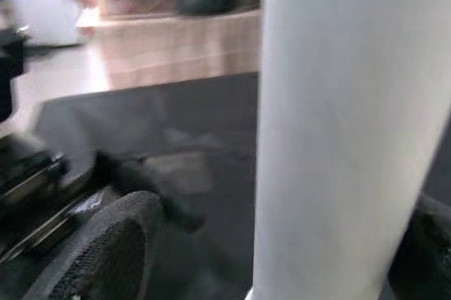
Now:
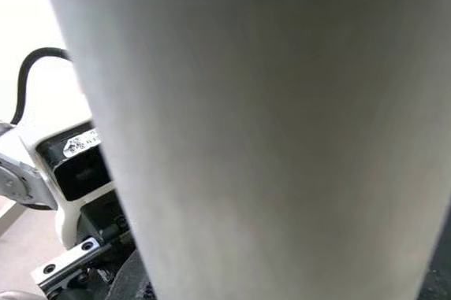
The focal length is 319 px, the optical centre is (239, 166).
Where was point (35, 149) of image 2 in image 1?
out of view
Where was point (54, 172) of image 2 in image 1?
out of view
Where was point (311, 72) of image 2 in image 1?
out of view
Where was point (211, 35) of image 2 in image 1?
out of view
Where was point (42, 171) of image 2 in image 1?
out of view
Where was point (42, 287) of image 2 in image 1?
out of view
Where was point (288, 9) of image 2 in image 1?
out of view
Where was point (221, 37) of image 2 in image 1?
out of view
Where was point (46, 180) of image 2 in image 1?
out of view
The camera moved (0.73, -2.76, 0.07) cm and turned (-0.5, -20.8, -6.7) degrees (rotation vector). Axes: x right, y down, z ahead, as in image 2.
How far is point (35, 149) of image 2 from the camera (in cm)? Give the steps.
In image 1: out of view, so can't triangulate
Depth by eye ≈ 14.4 cm
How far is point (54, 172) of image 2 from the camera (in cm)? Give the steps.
In image 1: out of view, so can't triangulate
Depth by eye ≈ 14.2 cm
